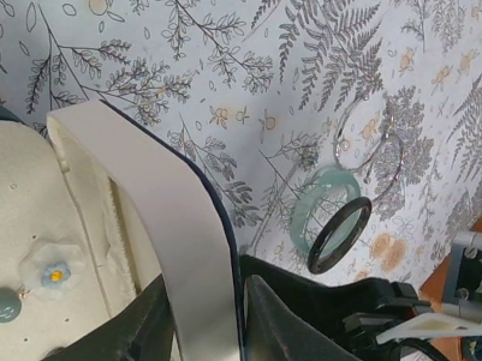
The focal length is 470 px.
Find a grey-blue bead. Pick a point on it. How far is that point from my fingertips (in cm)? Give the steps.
Where the fingertips would meet: pixel (203, 285), depth: about 14.9 cm
Grey-blue bead: pixel (3, 304), depth: about 20.2 cm
Ahead = object depth - fingertip depth = 20.2 - 14.9 = 5.3 cm
Right of the fingertips: about -8.8 cm
Down from the fingertips: about 1.5 cm
Total distance = sqrt(ahead^2 + right^2 + down^2) = sqrt(5.3^2 + (-8.8)^2 + 1.5^2) = 10.4 cm
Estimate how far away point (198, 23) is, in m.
0.242
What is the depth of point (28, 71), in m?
0.203
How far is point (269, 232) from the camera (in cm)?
35.2
